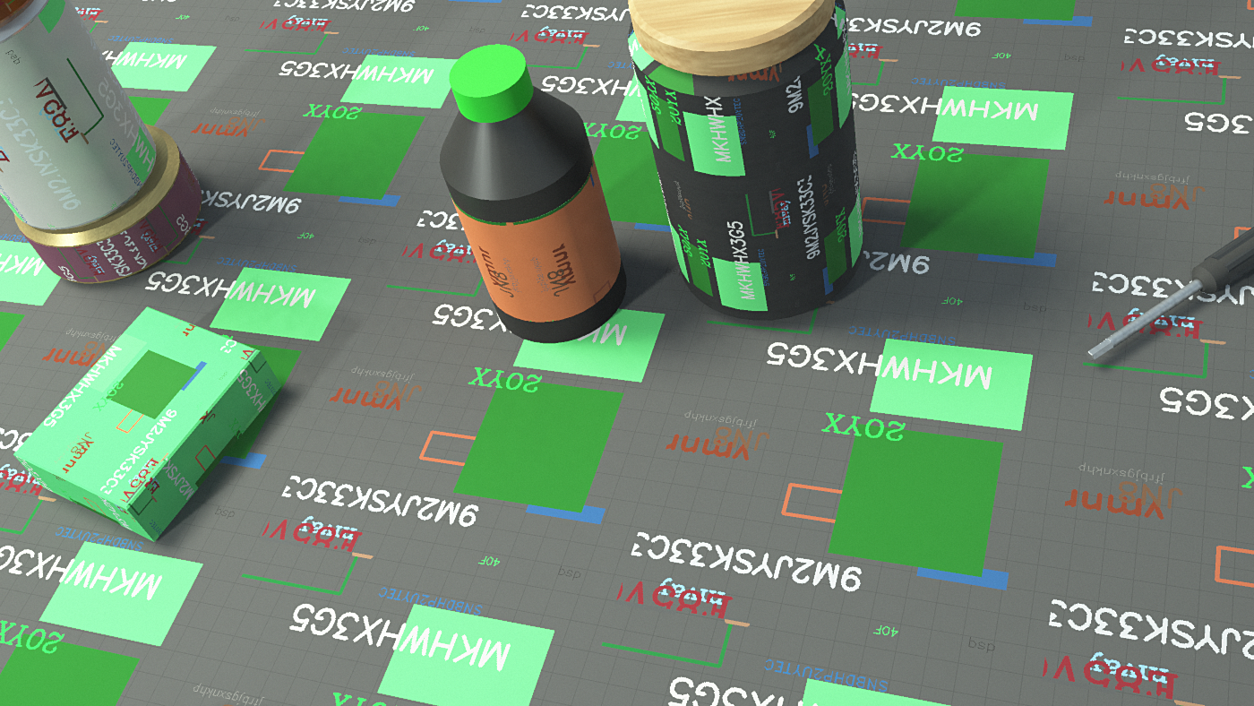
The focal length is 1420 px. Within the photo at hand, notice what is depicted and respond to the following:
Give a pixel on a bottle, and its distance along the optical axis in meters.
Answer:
[530, 201], 0.553 meters

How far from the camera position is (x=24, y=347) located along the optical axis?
68.0cm

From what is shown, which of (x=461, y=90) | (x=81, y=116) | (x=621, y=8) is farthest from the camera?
(x=621, y=8)

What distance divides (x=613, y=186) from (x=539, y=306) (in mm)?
99

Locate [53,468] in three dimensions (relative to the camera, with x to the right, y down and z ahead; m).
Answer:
(-0.240, 0.048, 0.592)

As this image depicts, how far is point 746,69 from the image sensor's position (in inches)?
19.58

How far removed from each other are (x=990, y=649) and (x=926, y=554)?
0.142 ft

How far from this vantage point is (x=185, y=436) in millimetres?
590

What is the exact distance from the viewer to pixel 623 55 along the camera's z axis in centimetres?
73.3

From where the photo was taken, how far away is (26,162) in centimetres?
63.5

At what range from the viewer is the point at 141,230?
0.68 metres

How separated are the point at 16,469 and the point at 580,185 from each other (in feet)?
0.94

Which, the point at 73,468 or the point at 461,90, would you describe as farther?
the point at 73,468

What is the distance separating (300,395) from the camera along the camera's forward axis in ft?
2.06

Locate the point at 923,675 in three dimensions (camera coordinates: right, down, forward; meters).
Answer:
(0.104, 0.112, 0.495)

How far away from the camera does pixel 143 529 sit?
1.918ft

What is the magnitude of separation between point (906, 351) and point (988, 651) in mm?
137

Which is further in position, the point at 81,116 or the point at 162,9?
the point at 162,9
